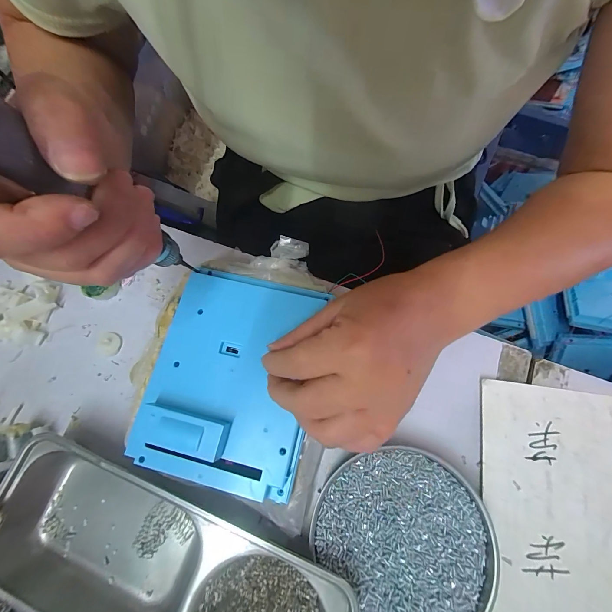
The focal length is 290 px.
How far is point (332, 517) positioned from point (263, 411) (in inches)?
4.18

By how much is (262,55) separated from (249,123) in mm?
43

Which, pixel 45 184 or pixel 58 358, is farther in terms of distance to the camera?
pixel 58 358

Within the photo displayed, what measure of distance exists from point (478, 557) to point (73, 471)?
341 millimetres

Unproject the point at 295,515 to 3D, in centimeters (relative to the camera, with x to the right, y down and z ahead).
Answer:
(-0.8, 15.8, 22.2)

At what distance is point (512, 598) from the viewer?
0.735 feet

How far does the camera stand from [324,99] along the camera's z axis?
0.653 ft

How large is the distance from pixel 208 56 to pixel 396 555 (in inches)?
14.98

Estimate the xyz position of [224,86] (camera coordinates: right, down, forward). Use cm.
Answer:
(-5.5, -15.0, 20.1)

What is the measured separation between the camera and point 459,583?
220mm

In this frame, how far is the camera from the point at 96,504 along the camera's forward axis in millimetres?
257

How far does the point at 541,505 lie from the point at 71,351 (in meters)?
0.445

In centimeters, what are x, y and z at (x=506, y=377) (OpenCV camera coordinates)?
(18.4, 6.6, 27.1)

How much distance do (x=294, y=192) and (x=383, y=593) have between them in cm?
37.9

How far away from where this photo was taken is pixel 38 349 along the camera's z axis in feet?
0.970

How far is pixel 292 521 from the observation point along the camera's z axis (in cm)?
22.1

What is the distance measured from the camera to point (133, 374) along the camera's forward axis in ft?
0.804

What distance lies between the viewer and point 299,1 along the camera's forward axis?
16.2cm

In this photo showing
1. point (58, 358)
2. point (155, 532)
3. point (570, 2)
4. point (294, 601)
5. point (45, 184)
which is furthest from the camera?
point (58, 358)

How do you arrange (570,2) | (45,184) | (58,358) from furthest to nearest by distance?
(58,358), (570,2), (45,184)

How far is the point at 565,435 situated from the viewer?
0.818 ft

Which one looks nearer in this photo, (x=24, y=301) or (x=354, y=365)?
(x=354, y=365)

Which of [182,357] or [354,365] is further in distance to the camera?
[182,357]
